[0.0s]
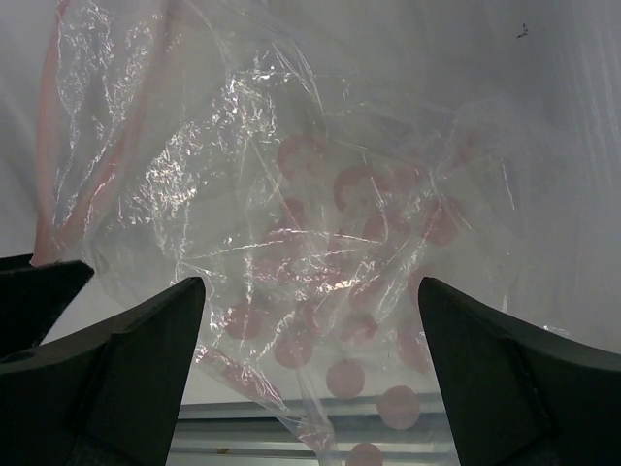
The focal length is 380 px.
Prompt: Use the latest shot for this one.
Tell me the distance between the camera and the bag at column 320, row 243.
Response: Depth: 9.0 inches.

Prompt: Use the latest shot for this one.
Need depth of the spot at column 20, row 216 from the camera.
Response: Roughly 12.4 inches.

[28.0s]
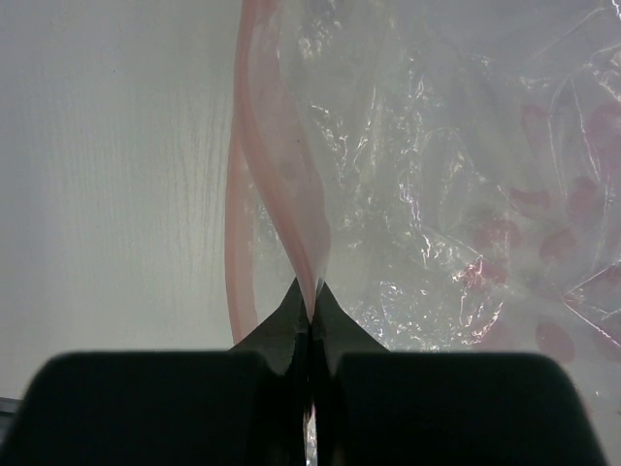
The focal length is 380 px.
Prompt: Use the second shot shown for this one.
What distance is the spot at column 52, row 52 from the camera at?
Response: 7.8 inches from the camera.

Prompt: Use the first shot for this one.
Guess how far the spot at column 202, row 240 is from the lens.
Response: It's 10.2 inches away.

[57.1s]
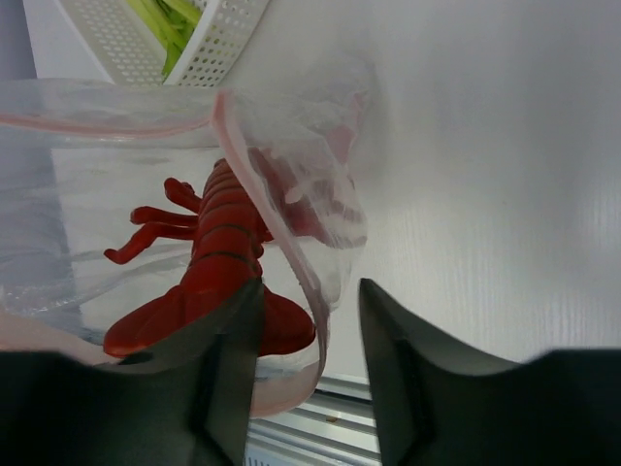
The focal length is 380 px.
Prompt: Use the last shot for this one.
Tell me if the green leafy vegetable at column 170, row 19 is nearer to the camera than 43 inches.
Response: Yes.

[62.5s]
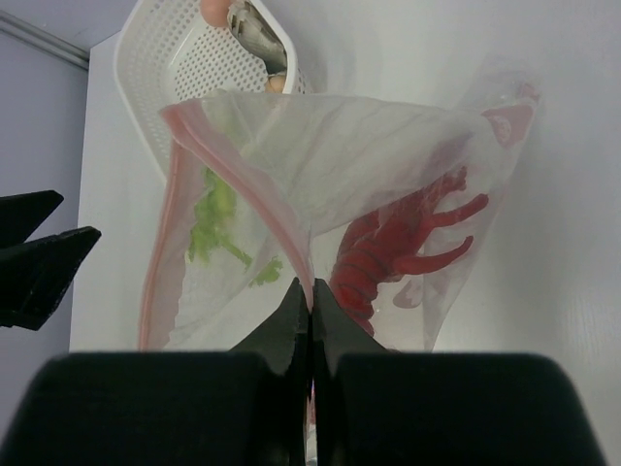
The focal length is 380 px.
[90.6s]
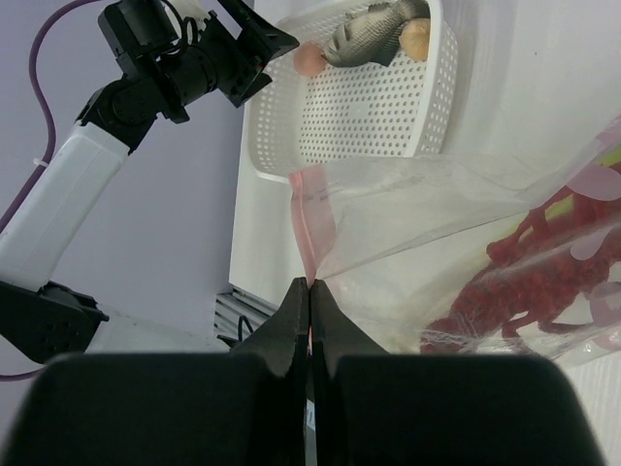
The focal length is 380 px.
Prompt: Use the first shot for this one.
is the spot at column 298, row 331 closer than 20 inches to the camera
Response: Yes.

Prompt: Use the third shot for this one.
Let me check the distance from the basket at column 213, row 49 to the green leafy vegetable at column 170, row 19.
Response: 4.8 inches or so.

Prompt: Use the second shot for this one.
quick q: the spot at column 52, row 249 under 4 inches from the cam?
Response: No.

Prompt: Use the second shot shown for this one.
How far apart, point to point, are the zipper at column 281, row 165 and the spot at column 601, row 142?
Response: Approximately 7.1 inches.

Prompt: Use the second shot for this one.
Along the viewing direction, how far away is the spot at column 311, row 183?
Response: Approximately 8.9 inches.

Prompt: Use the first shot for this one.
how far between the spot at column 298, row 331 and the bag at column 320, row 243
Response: roughly 2.9 inches

